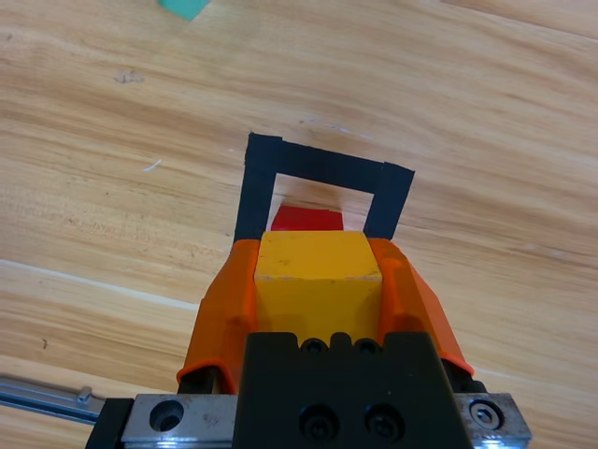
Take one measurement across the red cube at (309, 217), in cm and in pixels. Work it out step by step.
Physical size ≈ 4.1 cm
Opposite edges: (275, 217), (342, 217)
Size in pixels = 342 - 275 = 67 px
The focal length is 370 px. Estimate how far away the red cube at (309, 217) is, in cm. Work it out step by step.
Depth = focal length × physical size / size in pixels = 370 × 4.1 / 67 = 22.6 cm
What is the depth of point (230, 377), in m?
0.087
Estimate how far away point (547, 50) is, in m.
0.193
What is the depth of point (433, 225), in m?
0.233
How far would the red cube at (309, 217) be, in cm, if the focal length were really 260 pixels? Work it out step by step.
Depth = focal length × physical size / size in pixels = 260 × 4.1 / 67 = 15.9 cm
